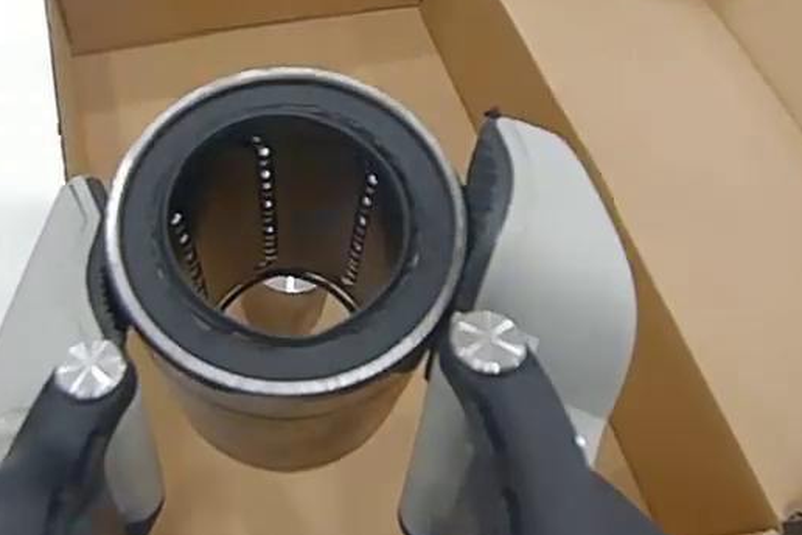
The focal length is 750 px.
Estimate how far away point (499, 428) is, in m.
0.080
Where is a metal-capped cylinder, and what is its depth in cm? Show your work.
Position in the image: (296, 355)
Edge pixels: (151, 350), (445, 159)
Size in pixels = √((445 − 151)² + (350 − 159)²) = 351 px
Physical size ≈ 5.0 cm
Distance = focal length × physical size / size in pixels = 750 × 5.0 / 351 = 10.7 cm
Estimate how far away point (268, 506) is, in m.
0.287
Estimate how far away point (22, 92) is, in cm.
39.1
